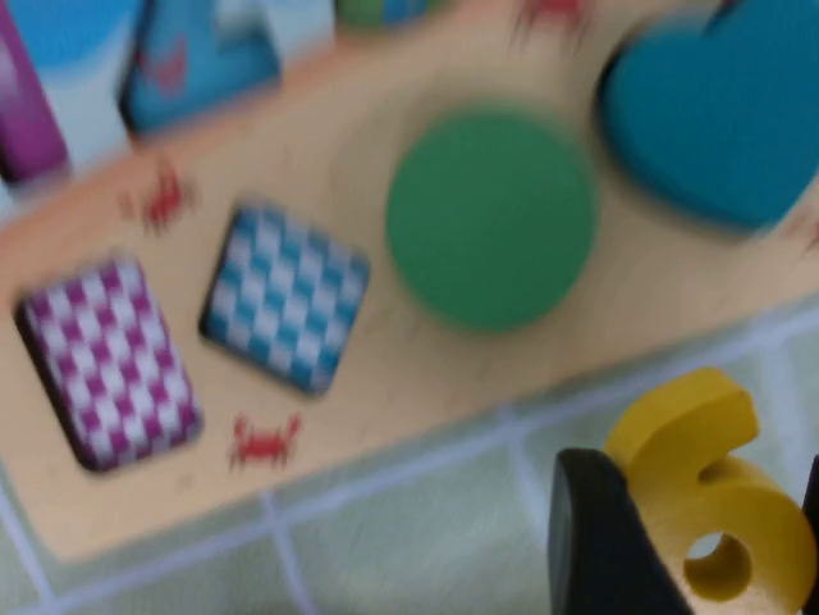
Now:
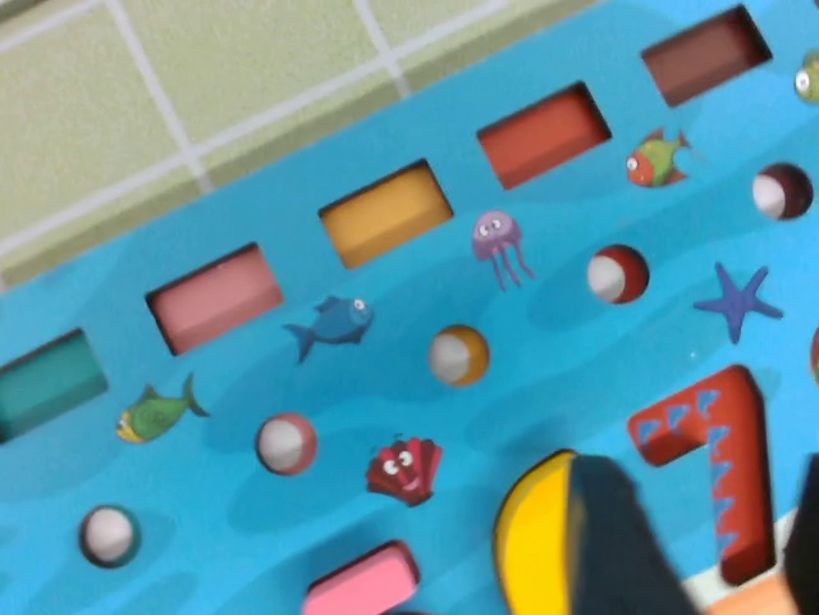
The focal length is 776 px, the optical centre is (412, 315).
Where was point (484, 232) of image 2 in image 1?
out of view
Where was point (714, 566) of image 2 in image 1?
out of view
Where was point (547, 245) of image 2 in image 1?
out of view
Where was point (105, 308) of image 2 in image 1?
out of view
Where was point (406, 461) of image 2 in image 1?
out of view
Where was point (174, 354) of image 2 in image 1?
out of view
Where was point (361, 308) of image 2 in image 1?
out of view
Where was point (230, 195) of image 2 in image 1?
out of view
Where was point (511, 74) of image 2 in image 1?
out of view
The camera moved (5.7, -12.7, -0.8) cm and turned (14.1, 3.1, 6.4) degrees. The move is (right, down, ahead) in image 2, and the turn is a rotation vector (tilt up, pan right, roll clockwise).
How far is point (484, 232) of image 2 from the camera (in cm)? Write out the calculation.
Match in image 1: out of view, so can't triangulate
Estimated depth ≈ 16.9 cm
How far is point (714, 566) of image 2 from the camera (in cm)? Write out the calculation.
Match in image 1: out of view, so can't triangulate
Estimated depth ≈ 16.3 cm
